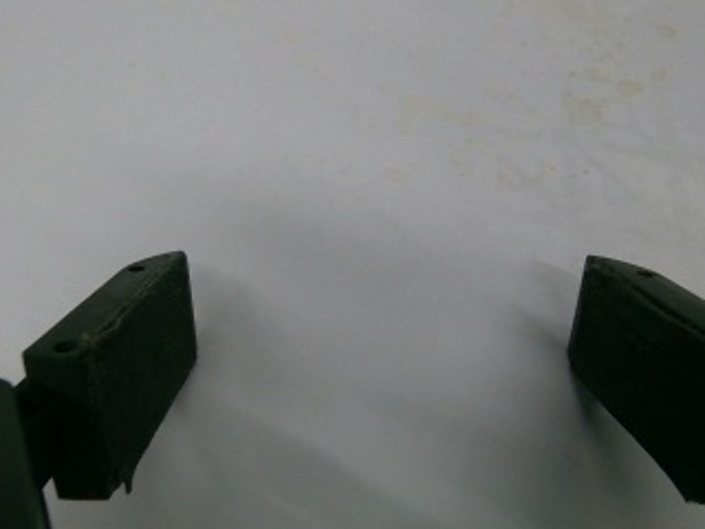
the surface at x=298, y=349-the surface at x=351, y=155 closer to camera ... The surface at x=298, y=349
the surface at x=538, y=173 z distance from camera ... 0.13 m
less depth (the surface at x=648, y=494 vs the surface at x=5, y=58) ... The surface at x=648, y=494
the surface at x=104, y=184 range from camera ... 0.12 m
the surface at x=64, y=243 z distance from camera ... 0.11 m
